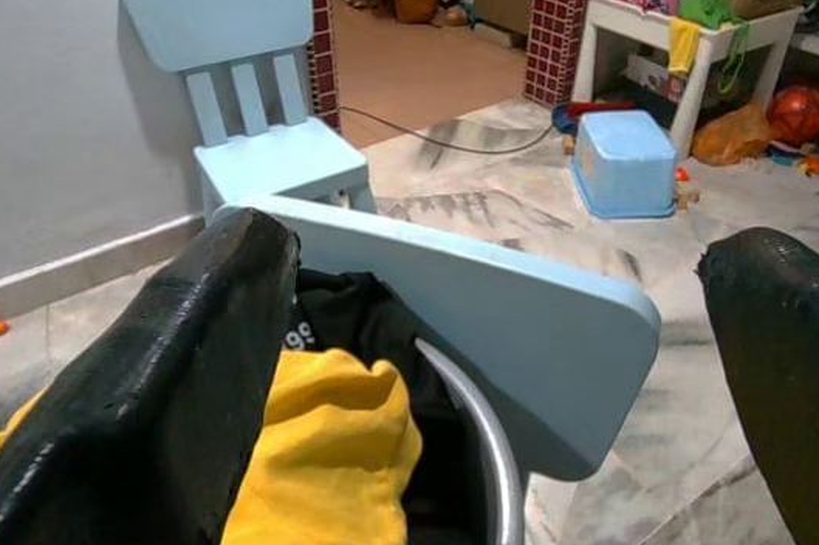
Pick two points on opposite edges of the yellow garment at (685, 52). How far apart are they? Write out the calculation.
True span ≈ 13.7 cm
Opposite edges: (685, 20), (685, 73)
Apparent span = 73 - 20 = 53 px
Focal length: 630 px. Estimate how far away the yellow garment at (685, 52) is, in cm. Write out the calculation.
Distance from the camera = focal length × true span / apparent span = 630 × 13.7 / 53 = 162.8 cm
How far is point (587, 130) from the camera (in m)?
1.644
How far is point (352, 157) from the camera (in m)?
1.272
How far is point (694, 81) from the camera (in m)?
1.710
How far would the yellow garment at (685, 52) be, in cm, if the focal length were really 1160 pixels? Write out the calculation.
Distance from the camera = focal length × true span / apparent span = 1160 × 13.7 / 53 = 299.8 cm
